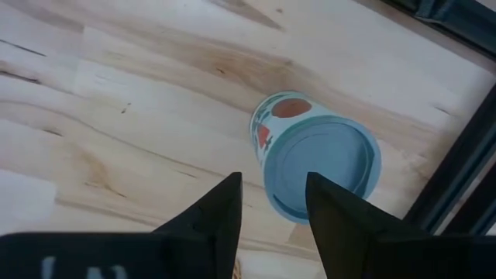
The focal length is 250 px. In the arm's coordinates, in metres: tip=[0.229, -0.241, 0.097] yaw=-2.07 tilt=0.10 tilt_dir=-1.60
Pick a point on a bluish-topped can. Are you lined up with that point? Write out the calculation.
Bluish-topped can: at (307, 139)
Going straight down, the gripper lands at: (269, 162)
Offset right in the picture ≈ 0.020 m
Offset up in the picture ≈ 0.012 m
Picture right, in the arm's axes = (cos(yaw), sin(yaw)) = (cos(-2.07), sin(-2.07)) = (-0.479, -0.878)
Picture up, in the arm's axes = (-sin(yaw), cos(yaw)) = (0.878, -0.479)
Move = offset right × picture right + offset up × picture up = 0.020 × (-0.479, -0.878) + 0.012 × (0.878, -0.479) = (0.001, -0.023) m
Goal = tip + move = (0.229, -0.241) + (0.001, -0.023) = (0.230, -0.264) m
Length of the move = √(0.001² + (-0.023)²) = 0.023 m
Lined up (within 0.02 m)? 0.023 ≥ 0.02, so no
